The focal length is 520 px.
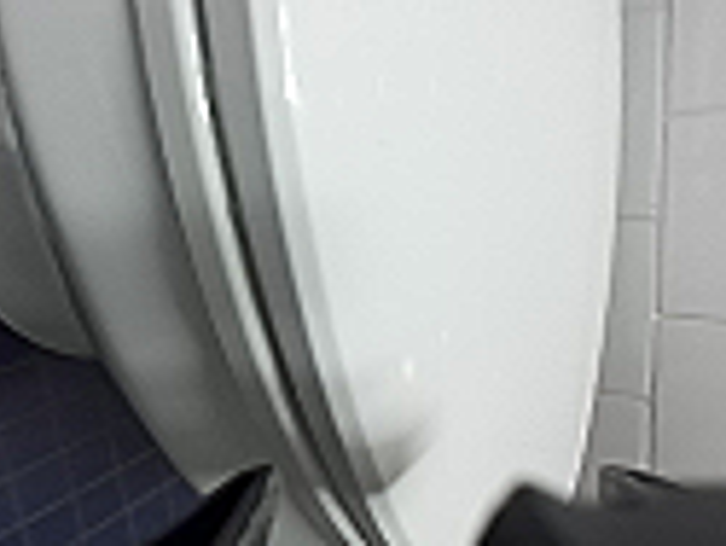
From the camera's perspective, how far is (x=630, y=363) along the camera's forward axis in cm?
47.9

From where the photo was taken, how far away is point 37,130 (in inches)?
5.97

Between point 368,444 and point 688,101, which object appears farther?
point 688,101

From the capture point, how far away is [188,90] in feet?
0.418

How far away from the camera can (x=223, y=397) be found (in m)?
0.169

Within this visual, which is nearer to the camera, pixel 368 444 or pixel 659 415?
pixel 368 444

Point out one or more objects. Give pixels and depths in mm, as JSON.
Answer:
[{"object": "bowl", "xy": [55, 217], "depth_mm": 160}]

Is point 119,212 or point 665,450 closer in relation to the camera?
point 119,212

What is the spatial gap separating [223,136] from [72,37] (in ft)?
0.178

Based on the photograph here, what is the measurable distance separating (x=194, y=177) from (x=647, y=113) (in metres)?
0.432

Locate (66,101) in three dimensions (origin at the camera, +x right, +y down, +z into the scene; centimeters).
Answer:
(-8.4, -4.9, 14.6)

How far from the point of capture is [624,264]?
469 mm

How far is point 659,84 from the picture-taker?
43.6cm

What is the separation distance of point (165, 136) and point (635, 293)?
1.462 ft

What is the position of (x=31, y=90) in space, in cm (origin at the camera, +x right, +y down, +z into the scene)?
(-9.5, -5.3, 14.8)

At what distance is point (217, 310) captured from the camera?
5.67 inches

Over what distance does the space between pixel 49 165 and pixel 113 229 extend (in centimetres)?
2.7

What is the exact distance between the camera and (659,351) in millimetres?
462
